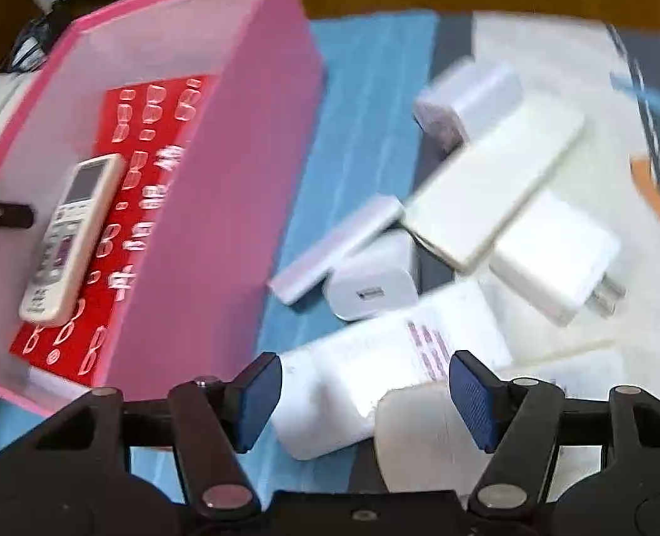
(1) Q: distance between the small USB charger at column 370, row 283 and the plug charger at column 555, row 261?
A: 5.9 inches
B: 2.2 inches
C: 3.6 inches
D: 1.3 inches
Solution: C
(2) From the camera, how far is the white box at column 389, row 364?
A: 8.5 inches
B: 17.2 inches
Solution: A
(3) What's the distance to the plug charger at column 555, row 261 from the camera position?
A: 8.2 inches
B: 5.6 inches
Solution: A
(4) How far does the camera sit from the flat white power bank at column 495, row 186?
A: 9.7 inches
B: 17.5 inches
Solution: A
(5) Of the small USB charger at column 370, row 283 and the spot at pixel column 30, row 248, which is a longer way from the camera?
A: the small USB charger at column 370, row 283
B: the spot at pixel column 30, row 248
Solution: B
